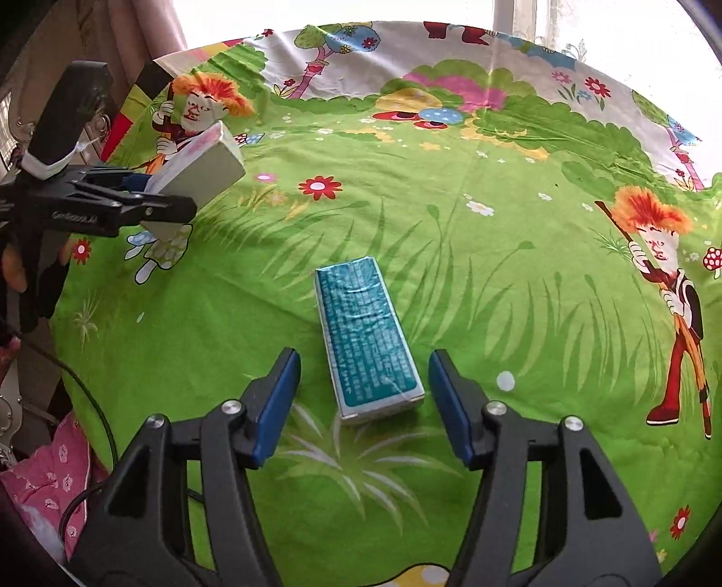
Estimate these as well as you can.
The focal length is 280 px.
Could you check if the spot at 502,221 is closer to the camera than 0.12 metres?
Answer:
no
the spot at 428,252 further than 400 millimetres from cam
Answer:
no
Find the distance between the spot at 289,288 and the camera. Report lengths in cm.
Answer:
Depth: 15.6 centimetres.
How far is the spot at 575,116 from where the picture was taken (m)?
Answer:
Roughly 0.235 metres.
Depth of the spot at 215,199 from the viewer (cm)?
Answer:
Approximately 22.3 centimetres.
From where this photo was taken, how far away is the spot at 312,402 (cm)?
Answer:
11.7 centimetres.
